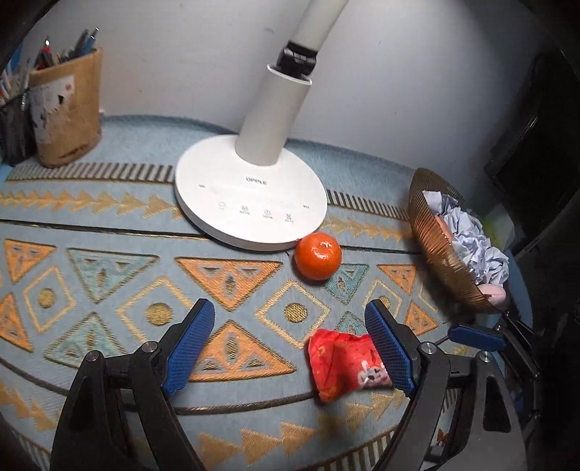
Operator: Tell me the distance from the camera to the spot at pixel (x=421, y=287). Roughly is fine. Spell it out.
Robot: two hundred forty-five millimetres
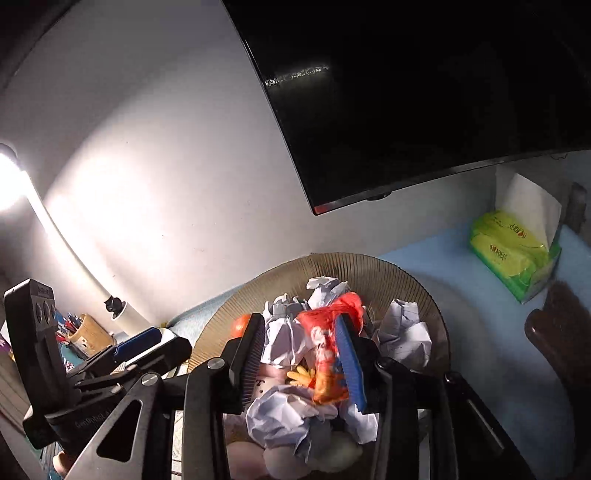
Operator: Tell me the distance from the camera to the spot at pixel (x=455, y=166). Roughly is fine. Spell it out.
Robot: one hundred sixty-nine millimetres
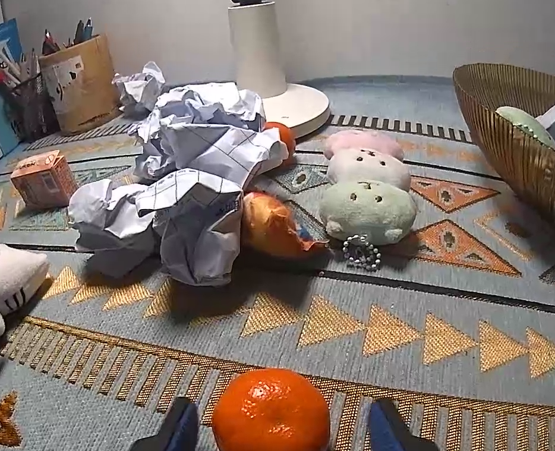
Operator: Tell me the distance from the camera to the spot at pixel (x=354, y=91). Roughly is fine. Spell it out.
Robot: three hundred ninety-seven millimetres
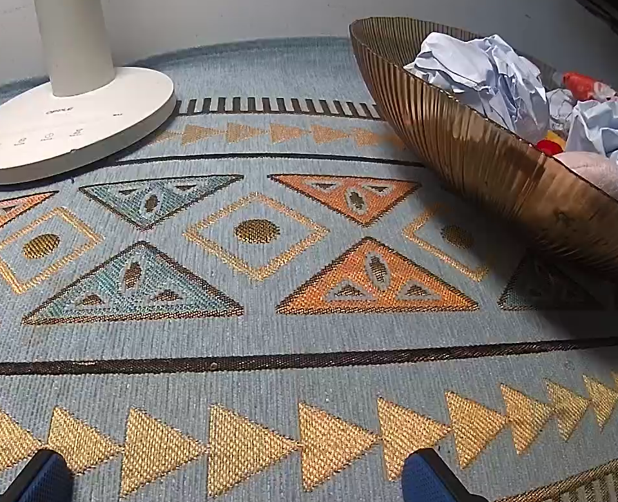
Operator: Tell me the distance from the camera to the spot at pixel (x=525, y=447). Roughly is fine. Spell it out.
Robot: one hundred eighteen millimetres
